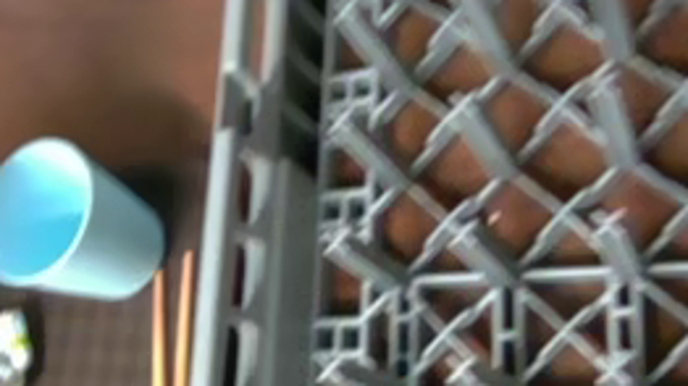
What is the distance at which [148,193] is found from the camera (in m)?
0.505

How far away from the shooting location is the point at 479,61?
0.444 meters

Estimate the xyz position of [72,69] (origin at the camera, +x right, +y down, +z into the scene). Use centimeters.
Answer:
(-18.4, -8.3, 57.3)

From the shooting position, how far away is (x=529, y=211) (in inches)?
16.02

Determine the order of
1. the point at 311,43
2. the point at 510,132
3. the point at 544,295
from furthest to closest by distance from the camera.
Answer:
the point at 311,43 > the point at 510,132 > the point at 544,295

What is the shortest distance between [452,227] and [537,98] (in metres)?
0.076

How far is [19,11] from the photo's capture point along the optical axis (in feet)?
2.020

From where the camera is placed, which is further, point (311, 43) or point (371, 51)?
point (311, 43)

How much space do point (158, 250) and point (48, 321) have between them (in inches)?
3.60

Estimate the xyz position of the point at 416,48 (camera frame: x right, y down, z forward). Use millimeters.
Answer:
(37, -75, 459)

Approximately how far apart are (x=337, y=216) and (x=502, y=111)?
0.322ft

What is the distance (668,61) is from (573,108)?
0.047m

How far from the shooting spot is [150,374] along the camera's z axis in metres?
0.466

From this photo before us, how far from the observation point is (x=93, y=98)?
55.6 centimetres

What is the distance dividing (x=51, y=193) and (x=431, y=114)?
0.682 feet

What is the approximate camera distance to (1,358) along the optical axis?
1.624 ft

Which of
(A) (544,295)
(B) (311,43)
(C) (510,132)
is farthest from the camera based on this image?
(B) (311,43)

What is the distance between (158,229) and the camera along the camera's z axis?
486 millimetres

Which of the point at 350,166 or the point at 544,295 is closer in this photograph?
the point at 544,295

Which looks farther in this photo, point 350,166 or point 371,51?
point 350,166

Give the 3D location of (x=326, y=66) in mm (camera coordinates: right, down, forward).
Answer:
(-10, -67, 466)

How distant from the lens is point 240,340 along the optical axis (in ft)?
1.232

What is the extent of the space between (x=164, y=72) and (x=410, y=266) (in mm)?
221
